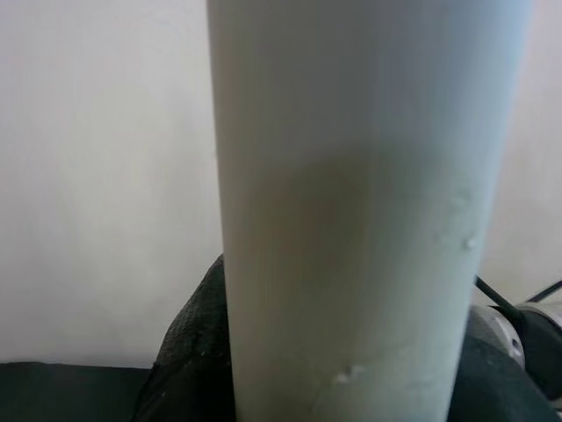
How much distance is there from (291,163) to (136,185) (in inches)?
18.88

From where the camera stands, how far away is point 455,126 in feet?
0.174

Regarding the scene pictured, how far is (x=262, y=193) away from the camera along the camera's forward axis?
0.054 meters

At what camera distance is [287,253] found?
5.6 cm

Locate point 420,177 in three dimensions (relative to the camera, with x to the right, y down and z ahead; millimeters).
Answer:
(20, -5, 53)

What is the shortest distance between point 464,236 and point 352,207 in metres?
0.023

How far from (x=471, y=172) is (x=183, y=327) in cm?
6.0

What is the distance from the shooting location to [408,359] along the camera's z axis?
6.1 cm

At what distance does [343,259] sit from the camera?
0.180 feet

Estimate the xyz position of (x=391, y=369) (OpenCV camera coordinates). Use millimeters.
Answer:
(18, 27, 60)

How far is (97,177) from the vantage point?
0.485 metres

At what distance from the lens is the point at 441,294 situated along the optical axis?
6.1 cm

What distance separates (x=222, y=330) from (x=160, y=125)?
0.441 meters

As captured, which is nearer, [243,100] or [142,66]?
[243,100]

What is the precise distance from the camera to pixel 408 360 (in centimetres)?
6.1

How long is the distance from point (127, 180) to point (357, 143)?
48.9 centimetres

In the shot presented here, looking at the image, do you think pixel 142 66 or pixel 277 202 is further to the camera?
pixel 142 66

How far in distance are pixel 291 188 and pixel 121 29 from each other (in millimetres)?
468

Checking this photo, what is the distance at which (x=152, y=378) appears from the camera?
65mm

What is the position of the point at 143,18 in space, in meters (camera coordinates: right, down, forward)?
(-0.164, -0.226, 0.417)

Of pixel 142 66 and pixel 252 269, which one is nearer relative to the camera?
pixel 252 269
